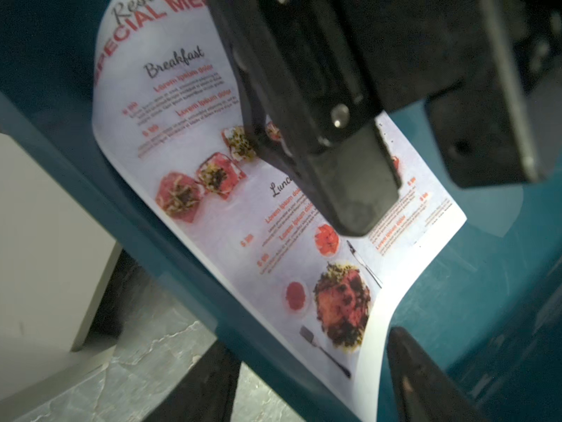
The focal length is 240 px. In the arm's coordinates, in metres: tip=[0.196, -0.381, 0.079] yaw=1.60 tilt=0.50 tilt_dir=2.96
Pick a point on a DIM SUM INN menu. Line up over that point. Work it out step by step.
DIM SUM INN menu: at (321, 285)
Going straight down, the gripper lands at: (303, 315)
Error right in the picture ≈ 0.010 m
Error up in the picture ≈ 0.012 m
Picture right, in the arm's axes = (cos(yaw), sin(yaw)) = (cos(1.60), sin(1.60)) = (-0.029, 1.000)
Picture up, in the arm's axes = (-sin(yaw), cos(yaw)) = (-1.000, -0.029)
Move = error right * picture right + error up * picture up = 0.010 * (-0.029, 1.000) + 0.012 * (-1.000, -0.029) = (-0.012, 0.010) m
Goal = tip + move = (0.196, -0.381) + (-0.012, 0.010) = (0.184, -0.371) m
Distance to move = sqrt((-0.012)^2 + 0.010^2) = 0.016 m
Already lined up (within 0.02 m)? 0.016 < 0.02, so yes
